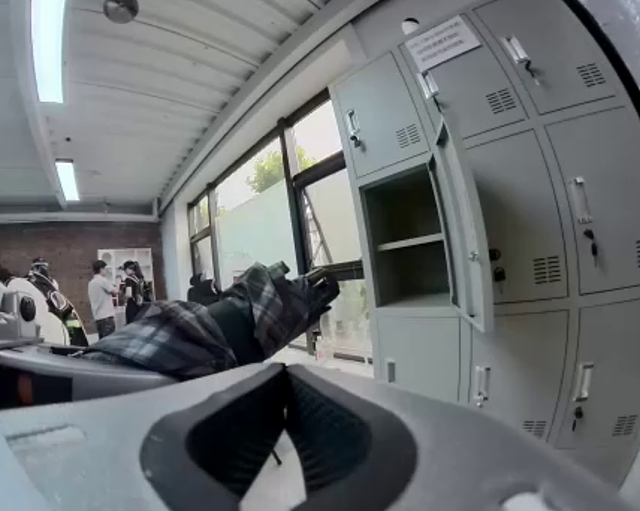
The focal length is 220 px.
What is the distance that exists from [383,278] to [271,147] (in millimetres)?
2100

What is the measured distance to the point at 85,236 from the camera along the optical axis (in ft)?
9.937

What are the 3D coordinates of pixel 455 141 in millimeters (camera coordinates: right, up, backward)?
(271, 218, -394)

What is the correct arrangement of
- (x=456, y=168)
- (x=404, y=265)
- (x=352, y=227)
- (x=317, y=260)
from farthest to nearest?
(x=317, y=260)
(x=352, y=227)
(x=404, y=265)
(x=456, y=168)

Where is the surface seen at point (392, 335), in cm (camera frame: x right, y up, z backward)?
(24.8, -26.7, -74.0)

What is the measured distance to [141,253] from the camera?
3817 millimetres

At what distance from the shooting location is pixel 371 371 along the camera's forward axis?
4.798 ft

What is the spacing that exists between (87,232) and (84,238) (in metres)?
0.138

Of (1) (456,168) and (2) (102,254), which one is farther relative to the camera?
(2) (102,254)

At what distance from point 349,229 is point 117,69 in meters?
2.432

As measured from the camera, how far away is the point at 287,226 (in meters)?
2.195

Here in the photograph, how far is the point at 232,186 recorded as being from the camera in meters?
2.905

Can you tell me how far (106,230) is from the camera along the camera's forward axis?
3330mm

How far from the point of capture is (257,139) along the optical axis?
7.754ft

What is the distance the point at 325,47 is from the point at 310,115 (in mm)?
673

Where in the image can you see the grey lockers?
[501,174]

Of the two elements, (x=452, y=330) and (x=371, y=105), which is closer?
(x=452, y=330)

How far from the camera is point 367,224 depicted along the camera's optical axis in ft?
2.637
